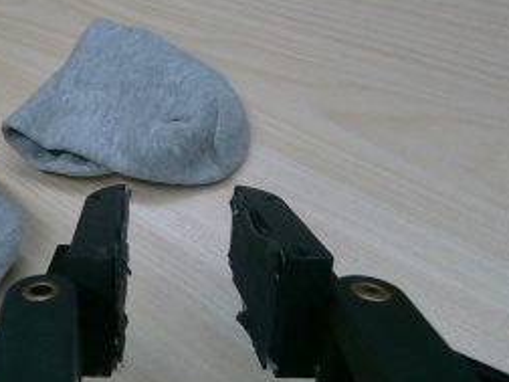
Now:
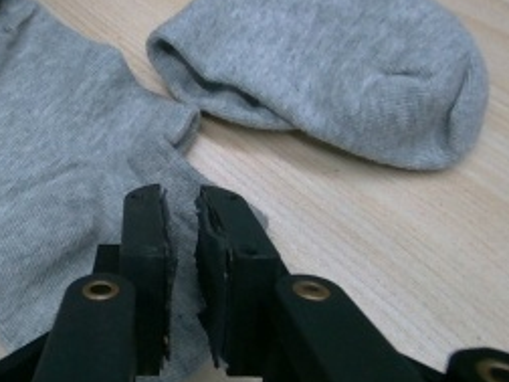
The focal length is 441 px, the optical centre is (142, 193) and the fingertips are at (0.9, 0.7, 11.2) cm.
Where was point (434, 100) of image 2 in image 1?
[196, 135]
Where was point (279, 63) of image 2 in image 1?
[99, 127]
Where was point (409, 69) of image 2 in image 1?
[176, 117]
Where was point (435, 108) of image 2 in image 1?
[198, 139]
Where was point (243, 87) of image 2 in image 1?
[70, 149]
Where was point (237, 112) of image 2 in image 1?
[70, 167]
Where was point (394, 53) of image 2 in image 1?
[169, 107]
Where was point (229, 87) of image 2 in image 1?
[63, 151]
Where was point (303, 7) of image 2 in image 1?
[112, 84]
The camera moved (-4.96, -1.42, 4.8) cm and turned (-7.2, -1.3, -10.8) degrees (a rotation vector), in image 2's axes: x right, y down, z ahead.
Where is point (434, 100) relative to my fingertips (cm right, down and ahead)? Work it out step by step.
In image 1: (196, 135)
Lens distortion: small
Corrected for the turn = (196, 135) rotated by (7.2, 1.3, 10.8) degrees = (223, 90)
Parallax in x = 223 - 434 = -211 px
Pixels from centre = 223 - 142 = 81 px
Depth = (focal length * move right - pixels from centre * move ahead) / parallax = (441 * (-4.96) - 81 * 4.8) / (-211) = (-2187.36 - 388.8) / (-211) = -2576.16 / (-211) = 12.2 cm
Right of the camera = (x - centre x) * depth / focal length = (434 - 142) * 12.2 / 441 = 8.1 cm
Down from the camera = (y - centre y) * depth / focal length = (100 - 193) * 12.2 / 441 = -2.6 cm
Offset = (right, down, depth) - fingertips = (8.1, -2.6, 12.2) - (0.9, 0.7, 11.2) = (7.2, -3.3, 1.0) cm
If I closed now, would that point be between the fingertips? no
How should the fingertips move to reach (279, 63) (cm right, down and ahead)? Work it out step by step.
In image 1: (99, 127)
Lens distortion: small
Corrected for the turn = (99, 127) rotated by (7.2, 1.3, 10.8) degrees = (127, 63)
Parallax in x = 127 - 279 = -152 px
Pixels from centre = 127 - 142 = -15 px
Depth = (focal length * move right - pixels from centre * move ahead) / parallax = (441 * (-4.96) - (-15) * 4.8) / (-152) = (-2187.36 - (-72)) / (-152) = -2115.36 / (-152) = 13.9 cm
Right of the camera = (x - centre x) * depth / focal length = (279 - 142) * 13.9 / 441 = 4.3 cm
Down from the camera = (y - centre y) * depth / focal length = (63 - 193) * 13.9 / 441 = -4.1 cm
Offset = (right, down, depth) - fingertips = (4.3, -4.1, 13.9) - (0.9, 0.7, 11.2) = (3.4, -4.8, 2.7) cm
If I closed now, would that point be between the fingertips? no
